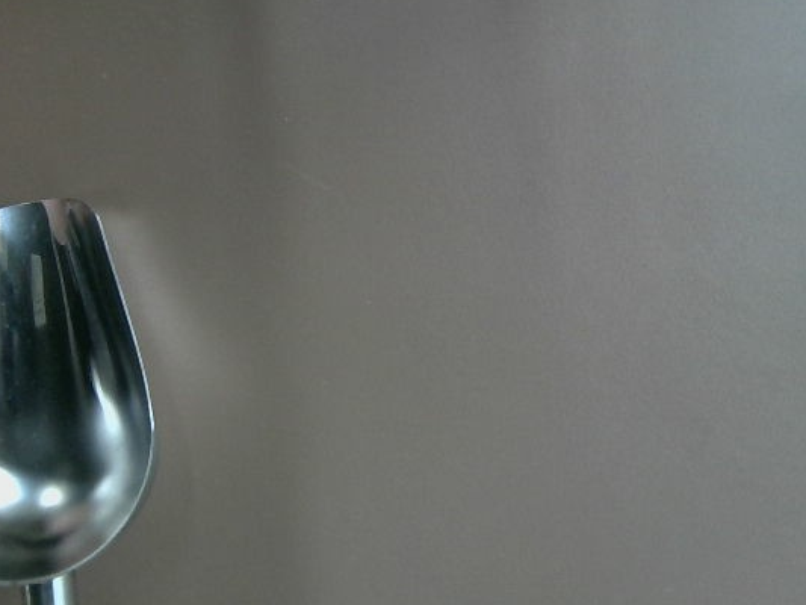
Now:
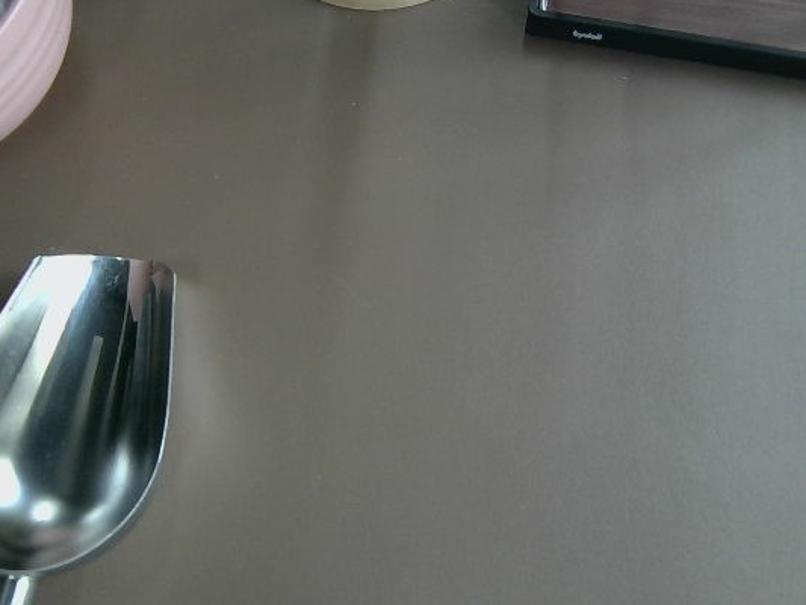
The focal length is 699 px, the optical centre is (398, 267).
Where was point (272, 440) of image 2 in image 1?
[265, 357]
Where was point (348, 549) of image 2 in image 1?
[373, 443]
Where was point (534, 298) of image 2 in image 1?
[509, 133]
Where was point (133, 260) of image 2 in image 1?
[45, 201]
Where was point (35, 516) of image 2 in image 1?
[45, 503]
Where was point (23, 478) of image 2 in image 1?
[17, 469]
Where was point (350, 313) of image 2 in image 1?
[308, 201]
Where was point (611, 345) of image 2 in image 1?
[603, 166]
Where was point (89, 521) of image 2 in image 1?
[103, 492]
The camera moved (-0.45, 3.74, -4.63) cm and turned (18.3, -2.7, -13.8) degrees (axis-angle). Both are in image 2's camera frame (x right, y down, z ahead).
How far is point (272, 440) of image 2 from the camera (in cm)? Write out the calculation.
In image 1: (265, 357)
Lens distortion: small
With the camera's turn undone = (265, 357) rotated by (-18.3, 2.7, 13.8) degrees = (241, 563)
Parallax in y = 563 - 440 = 123 px
Pixels from centre = 563 - 267 = 296 px
Depth = (focal length × move down - pixels from centre × move ahead) / parallax = (699 × 3.74 - 296 × (-4.63)) / 123 = (2614.26 - (-1370.48)) / 123 = 3984.74 / 123 = 32.4 cm
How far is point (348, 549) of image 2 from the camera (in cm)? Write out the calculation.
In image 1: (373, 443)
Lens distortion: small
With the camera's turn undone = (373, 443) rotated by (-18.3, 2.7, 13.8) degrees = (328, 699)
Parallax in y = 699 - 549 = 150 px
Pixels from centre = 699 - 267 = 432 px
Depth = (focal length × move down - pixels from centre × move ahead) / parallax = (699 × 3.74 - 432 × (-4.63)) / 150 = (2614.26 - (-2000.16)) / 150 = 4614.42 / 150 = 30.8 cm
